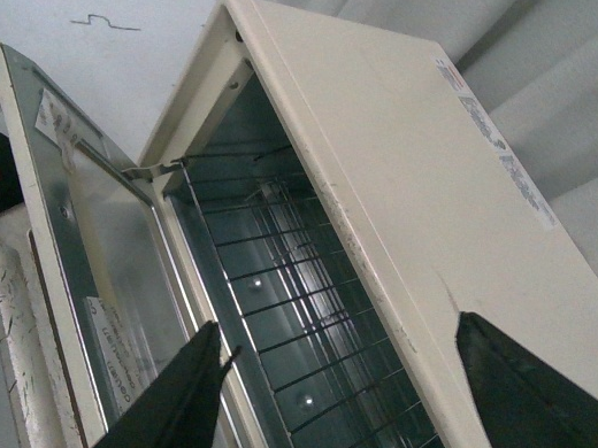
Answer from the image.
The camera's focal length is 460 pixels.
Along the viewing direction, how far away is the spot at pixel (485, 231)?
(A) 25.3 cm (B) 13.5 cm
(A)
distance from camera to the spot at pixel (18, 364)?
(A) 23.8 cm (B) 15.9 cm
(B)
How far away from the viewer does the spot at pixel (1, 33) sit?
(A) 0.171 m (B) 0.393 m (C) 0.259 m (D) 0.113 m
(B)
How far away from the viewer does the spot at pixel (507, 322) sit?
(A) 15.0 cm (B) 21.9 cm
(B)
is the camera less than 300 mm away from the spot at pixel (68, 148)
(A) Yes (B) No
(A)
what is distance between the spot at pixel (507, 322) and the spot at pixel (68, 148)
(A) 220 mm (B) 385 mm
(A)
